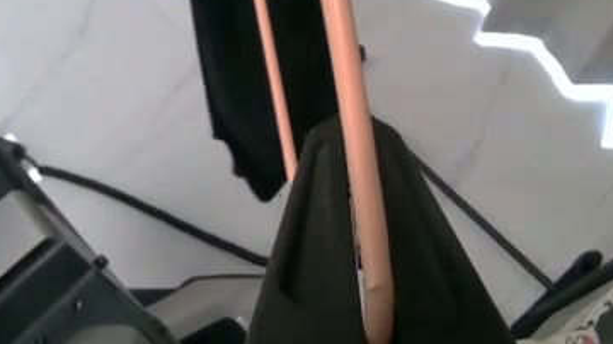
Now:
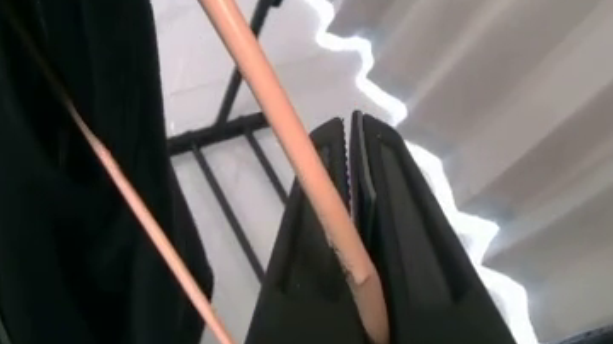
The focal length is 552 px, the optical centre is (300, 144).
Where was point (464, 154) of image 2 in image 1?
[563, 24]
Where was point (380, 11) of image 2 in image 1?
out of view
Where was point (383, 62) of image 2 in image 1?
out of view
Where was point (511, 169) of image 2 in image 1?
out of view
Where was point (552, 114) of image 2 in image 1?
out of view
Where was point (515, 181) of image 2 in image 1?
out of view
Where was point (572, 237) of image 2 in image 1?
out of view
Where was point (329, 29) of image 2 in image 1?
out of view
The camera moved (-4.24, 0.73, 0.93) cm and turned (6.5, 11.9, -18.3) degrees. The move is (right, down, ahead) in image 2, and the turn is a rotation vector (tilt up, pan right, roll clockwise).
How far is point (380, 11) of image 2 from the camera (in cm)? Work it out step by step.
In image 1: out of view, so can't triangulate
Estimated depth ≈ 152.9 cm
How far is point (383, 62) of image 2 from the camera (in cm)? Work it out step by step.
In image 1: out of view, so can't triangulate
Estimated depth ≈ 153.5 cm
